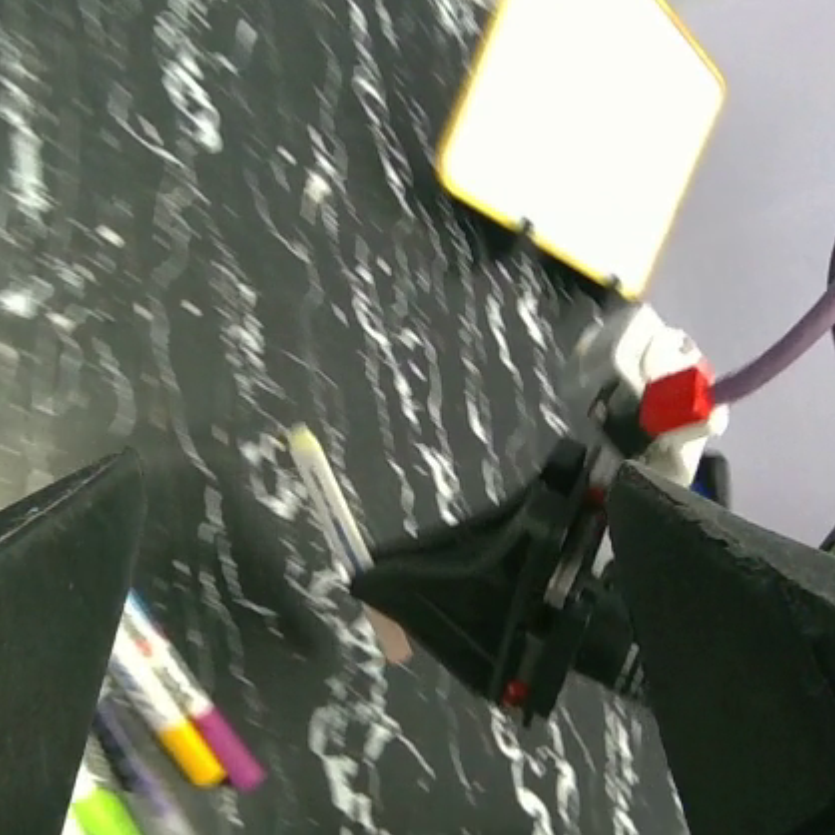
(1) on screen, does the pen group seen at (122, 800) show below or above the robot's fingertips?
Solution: below
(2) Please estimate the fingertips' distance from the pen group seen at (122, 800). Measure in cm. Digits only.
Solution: 21.3
